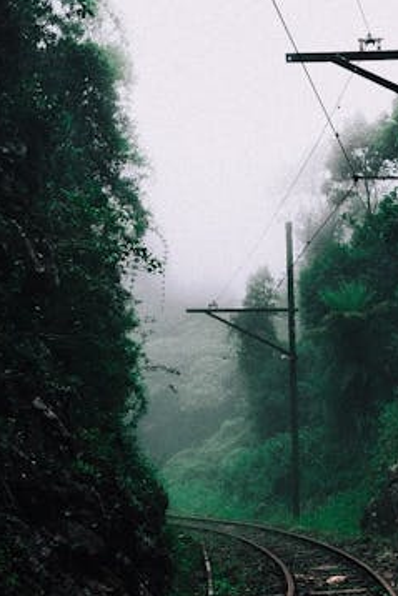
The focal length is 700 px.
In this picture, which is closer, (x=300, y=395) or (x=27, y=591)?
(x=27, y=591)

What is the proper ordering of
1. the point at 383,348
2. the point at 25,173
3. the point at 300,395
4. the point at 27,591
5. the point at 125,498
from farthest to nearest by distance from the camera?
the point at 300,395
the point at 383,348
the point at 25,173
the point at 125,498
the point at 27,591

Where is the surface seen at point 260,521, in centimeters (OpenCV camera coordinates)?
(223, 821, 2475)

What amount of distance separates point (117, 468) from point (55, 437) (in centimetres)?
208

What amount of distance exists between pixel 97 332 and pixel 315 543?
263 inches

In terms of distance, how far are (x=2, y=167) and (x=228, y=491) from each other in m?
22.7

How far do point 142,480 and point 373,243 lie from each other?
53.7 ft

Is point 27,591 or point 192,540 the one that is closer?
point 27,591

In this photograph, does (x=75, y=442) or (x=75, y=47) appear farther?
(x=75, y=47)

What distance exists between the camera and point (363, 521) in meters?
18.0

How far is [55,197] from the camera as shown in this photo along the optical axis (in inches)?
597

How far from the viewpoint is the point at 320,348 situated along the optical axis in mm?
28101

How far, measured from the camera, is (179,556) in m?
13.3

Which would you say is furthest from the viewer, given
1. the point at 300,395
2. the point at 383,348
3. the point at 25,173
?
the point at 300,395

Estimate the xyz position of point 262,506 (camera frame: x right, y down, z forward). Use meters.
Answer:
(2.55, 8.50, 27.52)

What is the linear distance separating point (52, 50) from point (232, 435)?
3360 cm

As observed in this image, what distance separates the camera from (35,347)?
1201cm

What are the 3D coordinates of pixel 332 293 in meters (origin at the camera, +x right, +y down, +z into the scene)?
(4.63, -0.11, 24.09)

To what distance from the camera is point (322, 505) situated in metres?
22.5

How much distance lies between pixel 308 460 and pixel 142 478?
14288 mm

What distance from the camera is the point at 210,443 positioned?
159 ft

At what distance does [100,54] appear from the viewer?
1807 cm

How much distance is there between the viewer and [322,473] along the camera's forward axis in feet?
80.8
